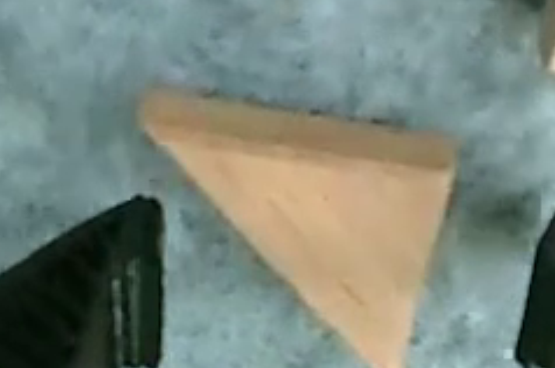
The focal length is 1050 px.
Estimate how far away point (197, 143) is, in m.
0.12
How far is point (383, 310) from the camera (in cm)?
12.4
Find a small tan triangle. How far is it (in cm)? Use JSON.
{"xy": [311, 185], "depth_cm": 11.6}
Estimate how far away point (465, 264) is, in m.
0.13
